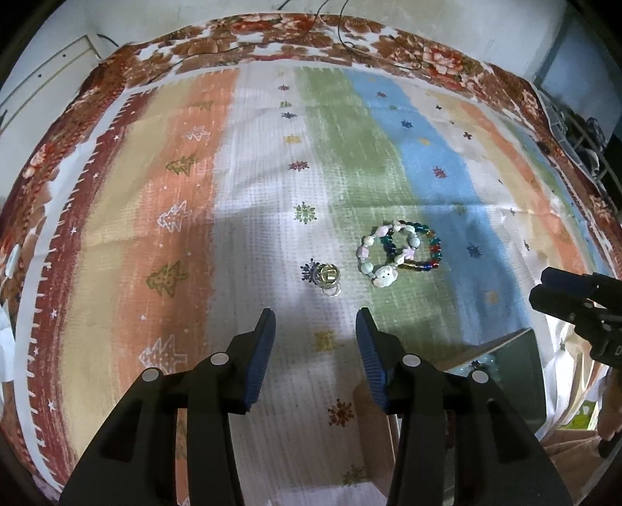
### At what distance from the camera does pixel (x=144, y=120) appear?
27.7 cm

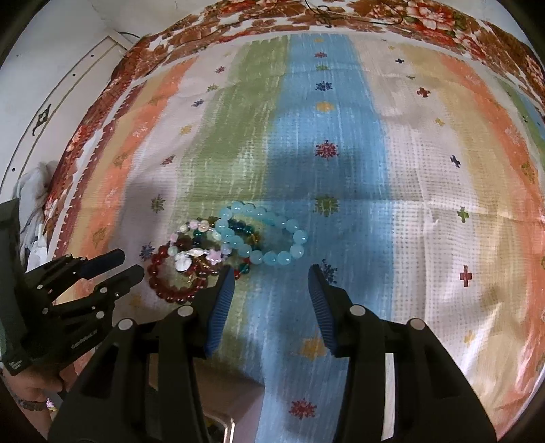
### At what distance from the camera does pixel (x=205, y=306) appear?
7.9 cm

